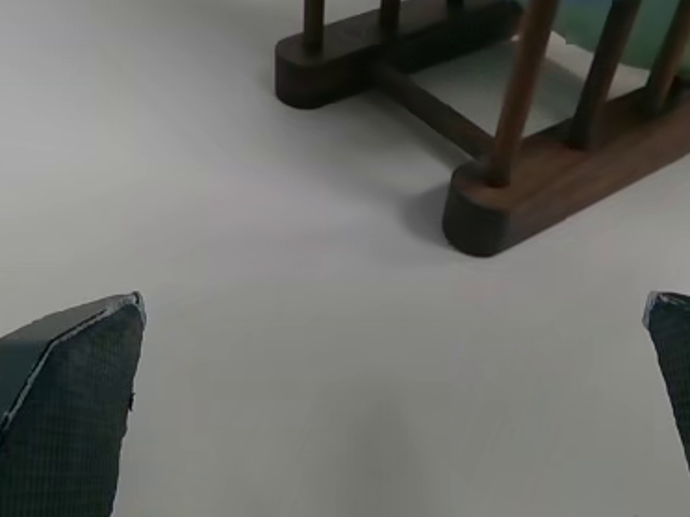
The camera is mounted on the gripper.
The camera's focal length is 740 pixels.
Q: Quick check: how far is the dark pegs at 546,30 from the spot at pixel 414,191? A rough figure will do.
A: approximately 8 cm
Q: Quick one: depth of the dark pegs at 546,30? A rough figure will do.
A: approximately 18 cm
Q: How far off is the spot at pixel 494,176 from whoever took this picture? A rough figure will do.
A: approximately 21 cm
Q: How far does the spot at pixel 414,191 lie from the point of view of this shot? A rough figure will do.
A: approximately 24 cm
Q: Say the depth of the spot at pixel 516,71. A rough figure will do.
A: approximately 19 cm
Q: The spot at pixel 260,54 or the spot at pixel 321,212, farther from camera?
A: the spot at pixel 260,54
